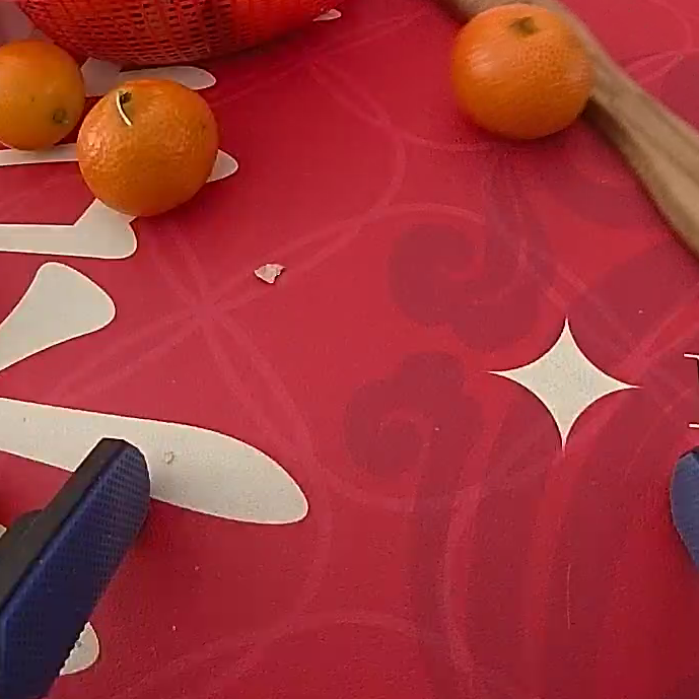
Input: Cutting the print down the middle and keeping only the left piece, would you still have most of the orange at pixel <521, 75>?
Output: no
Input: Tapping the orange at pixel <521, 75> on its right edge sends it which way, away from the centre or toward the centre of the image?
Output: toward the centre
